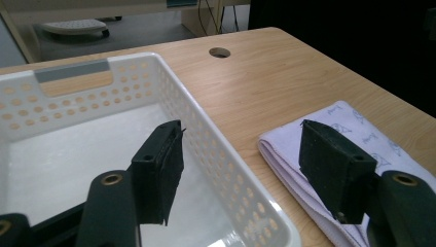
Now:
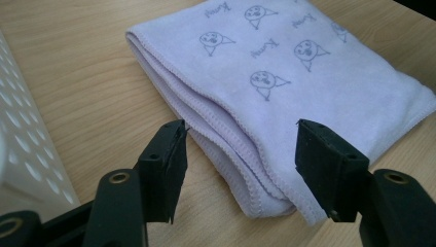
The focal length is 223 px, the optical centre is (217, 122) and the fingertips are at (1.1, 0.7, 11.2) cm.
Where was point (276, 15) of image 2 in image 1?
[350, 132]
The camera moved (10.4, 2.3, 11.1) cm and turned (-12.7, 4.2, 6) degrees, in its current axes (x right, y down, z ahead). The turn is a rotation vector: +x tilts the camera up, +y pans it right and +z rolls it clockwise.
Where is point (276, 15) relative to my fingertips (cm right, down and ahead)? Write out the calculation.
Same point in image 1: (350, 132)
Lens distortion: small
Without the rotation = (350, 132) rotated by (12.7, -4.2, -6) degrees = (329, 70)
Shift in y = 70 - 15 = 55 px
Pixels from centre = 70 - 122 = -52 px
Depth = (focal length × move down - pixels from centre × move ahead) / shift = (223 × 2.3 - (-52) × 11.1) / 55 = (512.9 - (-577.2)) / 55 = 1090.1 / 55 = 19.8 cm
Right of the camera = (x - centre x) × depth / focal length = (276 - 217) × 19.8 / 223 = 5.2 cm
Down from the camera = (y - centre y) × depth / focal length = (15 - 122) × 19.8 / 223 = -9.5 cm
Offset = (right, down, depth) - fingertips = (5.2, -9.5, 19.8) - (1.1, 0.7, 11.2) = (4.1, -10.2, 8.6) cm
Is that point where the fingertips would close? no
